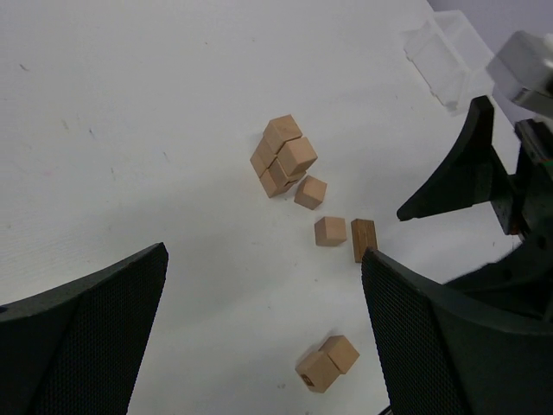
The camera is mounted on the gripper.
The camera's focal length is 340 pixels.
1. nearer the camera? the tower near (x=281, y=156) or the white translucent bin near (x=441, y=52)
tower
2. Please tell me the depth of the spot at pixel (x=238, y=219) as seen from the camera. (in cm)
41.9
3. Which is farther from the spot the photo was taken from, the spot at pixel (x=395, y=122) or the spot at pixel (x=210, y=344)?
spot at pixel (x=395, y=122)
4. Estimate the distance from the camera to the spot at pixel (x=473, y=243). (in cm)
55.3
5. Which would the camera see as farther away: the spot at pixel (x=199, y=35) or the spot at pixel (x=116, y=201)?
spot at pixel (x=199, y=35)
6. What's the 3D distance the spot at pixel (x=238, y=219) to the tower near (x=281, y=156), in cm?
9.5
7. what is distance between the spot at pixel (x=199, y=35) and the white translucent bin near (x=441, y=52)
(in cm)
44.7
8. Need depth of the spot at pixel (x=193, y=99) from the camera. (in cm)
46.1
